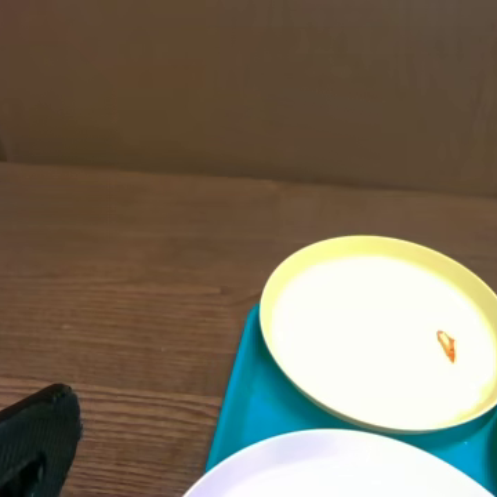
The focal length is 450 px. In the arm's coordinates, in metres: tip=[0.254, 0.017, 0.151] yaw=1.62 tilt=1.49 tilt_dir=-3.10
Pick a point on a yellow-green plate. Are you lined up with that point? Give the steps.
Yellow-green plate: pixel (388, 332)
Spot straight below the gripper: below the picture
Gap right in the picture ≈ 0.081 m
Gap up in the picture ≈ 0.201 m
Picture right, in the arm's axes = (cos(yaw), sin(yaw)) = (cos(1.62), sin(1.62)) = (-0.049, 0.999)
Picture up, in the arm's axes = (-sin(yaw), cos(yaw)) = (-0.999, -0.049)
Move = gap right × picture right + gap up × picture up = 0.081 × (-0.049, 0.999) + 0.201 × (-0.999, -0.049) = (-0.205, 0.071) m
Goal = tip + move = (0.254, 0.017) + (-0.205, 0.071) = (0.049, 0.088) m
Distance to move = √((-0.205)² + 0.071²) = 0.217 m
Lined up (within 0.02 m)? 0.217 ≥ 0.02, so no
